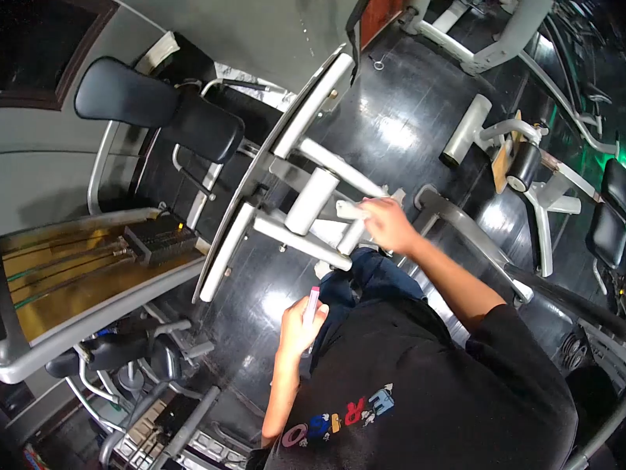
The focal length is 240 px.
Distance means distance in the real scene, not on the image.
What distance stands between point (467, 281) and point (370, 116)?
3.665 feet

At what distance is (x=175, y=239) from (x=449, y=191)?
5.151 ft

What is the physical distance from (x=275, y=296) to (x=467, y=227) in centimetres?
117.7

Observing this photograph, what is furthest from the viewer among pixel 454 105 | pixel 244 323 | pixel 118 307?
pixel 244 323

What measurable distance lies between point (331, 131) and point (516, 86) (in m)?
1.35

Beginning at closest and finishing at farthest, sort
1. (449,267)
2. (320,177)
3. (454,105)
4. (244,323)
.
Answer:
(449,267) < (320,177) < (454,105) < (244,323)

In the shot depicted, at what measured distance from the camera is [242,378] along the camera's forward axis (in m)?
1.62

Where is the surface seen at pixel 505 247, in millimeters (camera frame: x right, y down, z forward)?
(1254, 62, 1194)

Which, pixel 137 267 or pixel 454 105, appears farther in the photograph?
pixel 454 105

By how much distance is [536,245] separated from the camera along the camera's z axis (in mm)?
1064

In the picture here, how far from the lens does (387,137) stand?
3.928 ft

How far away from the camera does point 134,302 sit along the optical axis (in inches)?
29.22

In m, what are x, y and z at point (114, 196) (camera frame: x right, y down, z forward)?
(-1.428, -0.295, 1.275)

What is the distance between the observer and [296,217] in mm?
516

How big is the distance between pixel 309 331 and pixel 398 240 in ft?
0.78

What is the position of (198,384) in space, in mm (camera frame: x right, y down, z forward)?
(-1046, 1309, 1661)

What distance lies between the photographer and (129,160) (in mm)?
1282

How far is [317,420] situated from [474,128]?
1.44m

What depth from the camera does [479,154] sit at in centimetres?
105.4

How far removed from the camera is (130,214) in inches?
46.13

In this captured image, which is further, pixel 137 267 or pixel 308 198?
pixel 137 267

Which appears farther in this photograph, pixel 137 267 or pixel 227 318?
pixel 227 318

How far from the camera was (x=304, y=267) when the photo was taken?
138.3cm
